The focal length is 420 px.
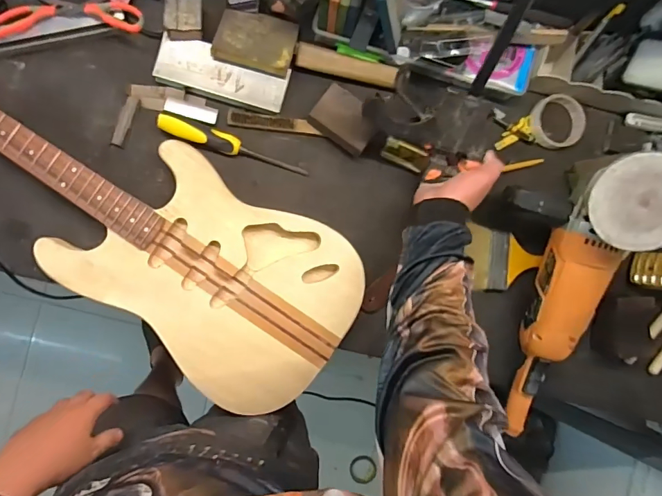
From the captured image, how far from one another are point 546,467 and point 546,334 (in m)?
0.89

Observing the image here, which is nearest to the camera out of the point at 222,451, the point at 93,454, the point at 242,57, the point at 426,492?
the point at 426,492

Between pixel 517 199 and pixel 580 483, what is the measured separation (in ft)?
3.22

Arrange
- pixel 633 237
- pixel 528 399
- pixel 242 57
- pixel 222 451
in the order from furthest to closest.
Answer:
pixel 528 399
pixel 242 57
pixel 633 237
pixel 222 451

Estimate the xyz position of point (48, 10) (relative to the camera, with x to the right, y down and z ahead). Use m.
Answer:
(-0.428, -0.360, 0.605)

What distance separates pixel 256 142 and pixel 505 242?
1.440 feet

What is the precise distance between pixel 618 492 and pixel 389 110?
3.591ft

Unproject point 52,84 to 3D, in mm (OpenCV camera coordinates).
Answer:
(-439, -257, 629)

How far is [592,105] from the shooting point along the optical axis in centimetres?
74.4

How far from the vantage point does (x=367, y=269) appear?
688 millimetres

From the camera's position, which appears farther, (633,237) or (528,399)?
(528,399)

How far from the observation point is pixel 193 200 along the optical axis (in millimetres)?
620

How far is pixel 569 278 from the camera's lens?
63.4cm

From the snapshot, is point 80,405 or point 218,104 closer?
point 80,405

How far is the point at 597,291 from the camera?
0.63 metres

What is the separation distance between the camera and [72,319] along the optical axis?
4.428 ft

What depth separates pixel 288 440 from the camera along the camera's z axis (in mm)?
628

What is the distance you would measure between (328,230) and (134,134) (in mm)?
340

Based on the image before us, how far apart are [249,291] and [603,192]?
0.49m

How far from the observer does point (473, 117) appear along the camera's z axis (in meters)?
0.58

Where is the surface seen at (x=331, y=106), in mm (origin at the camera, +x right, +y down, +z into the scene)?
(-1, -220, 656)

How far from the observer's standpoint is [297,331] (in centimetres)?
65.0

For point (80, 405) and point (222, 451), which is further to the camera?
point (80, 405)
